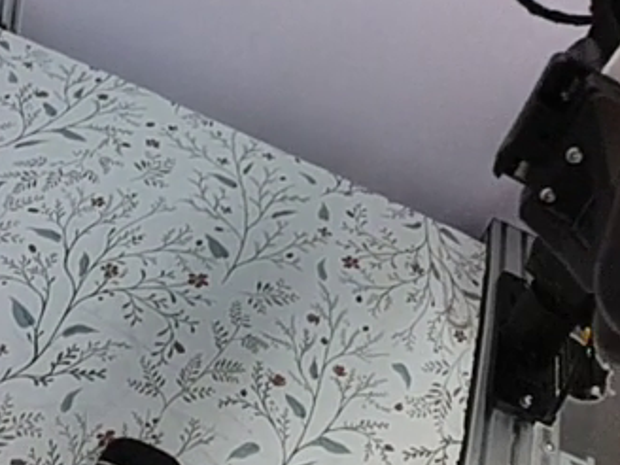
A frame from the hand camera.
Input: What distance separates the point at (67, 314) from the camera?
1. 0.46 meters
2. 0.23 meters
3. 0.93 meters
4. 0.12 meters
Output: 1
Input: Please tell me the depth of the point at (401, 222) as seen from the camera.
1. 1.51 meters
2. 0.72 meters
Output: 2
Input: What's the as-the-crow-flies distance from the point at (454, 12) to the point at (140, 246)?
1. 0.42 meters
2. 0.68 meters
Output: 1
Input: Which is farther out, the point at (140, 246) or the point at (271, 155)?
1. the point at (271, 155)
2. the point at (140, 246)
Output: 1
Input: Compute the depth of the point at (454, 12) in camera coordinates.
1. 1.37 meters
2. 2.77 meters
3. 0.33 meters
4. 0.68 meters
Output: 4
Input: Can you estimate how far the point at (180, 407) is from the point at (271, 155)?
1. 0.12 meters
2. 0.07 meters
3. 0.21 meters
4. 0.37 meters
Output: 4
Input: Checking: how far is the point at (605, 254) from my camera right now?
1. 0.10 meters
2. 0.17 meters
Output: 2
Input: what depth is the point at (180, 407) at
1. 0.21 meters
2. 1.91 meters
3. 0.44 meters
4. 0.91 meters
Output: 3
